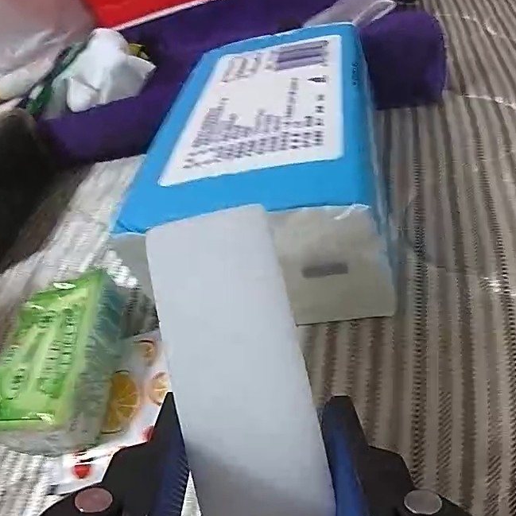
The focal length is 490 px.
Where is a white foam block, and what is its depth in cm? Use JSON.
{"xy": [237, 366], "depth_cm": 10.9}
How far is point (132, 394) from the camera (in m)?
0.184
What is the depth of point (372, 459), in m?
0.089
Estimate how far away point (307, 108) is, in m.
0.173
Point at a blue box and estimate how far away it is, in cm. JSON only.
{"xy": [268, 122], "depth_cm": 17.4}
